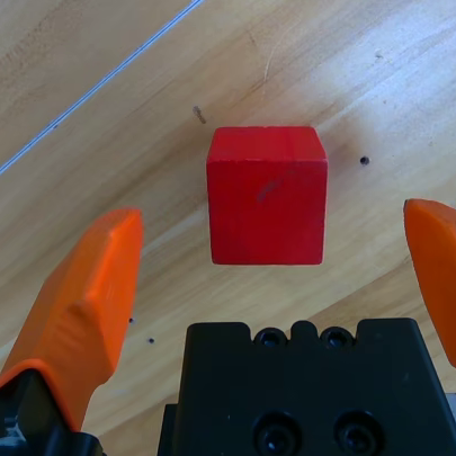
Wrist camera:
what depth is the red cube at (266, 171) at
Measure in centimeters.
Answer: Roughly 14.5 cm
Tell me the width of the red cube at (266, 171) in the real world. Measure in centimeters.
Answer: Roughly 3.9 cm
